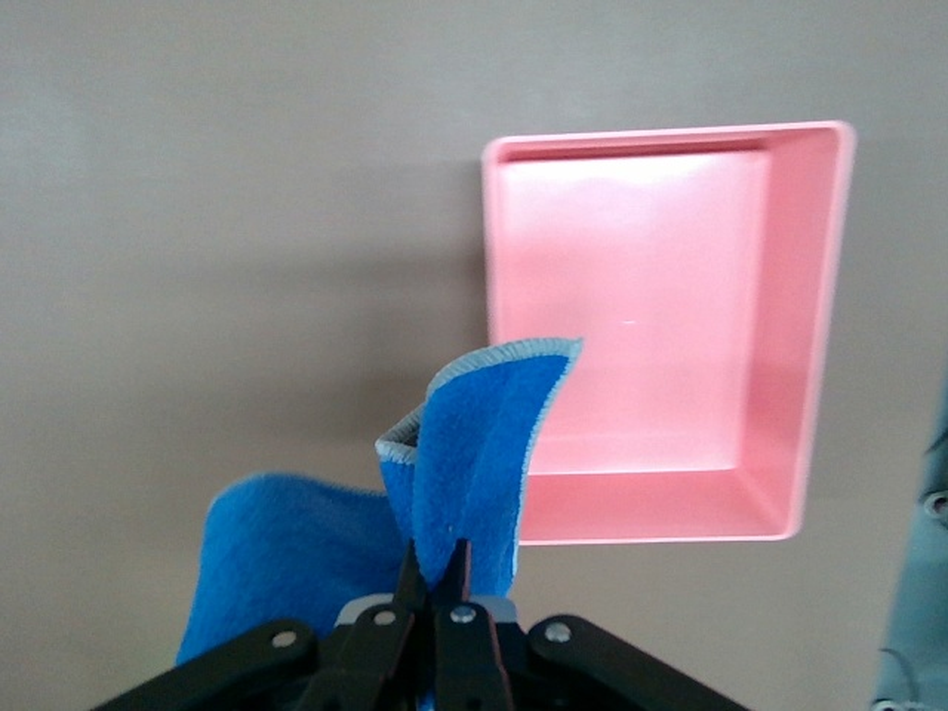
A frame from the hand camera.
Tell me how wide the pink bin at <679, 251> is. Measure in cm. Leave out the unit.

25.6

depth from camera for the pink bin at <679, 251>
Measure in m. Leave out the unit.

0.502

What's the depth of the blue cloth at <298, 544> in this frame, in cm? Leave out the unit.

17.3

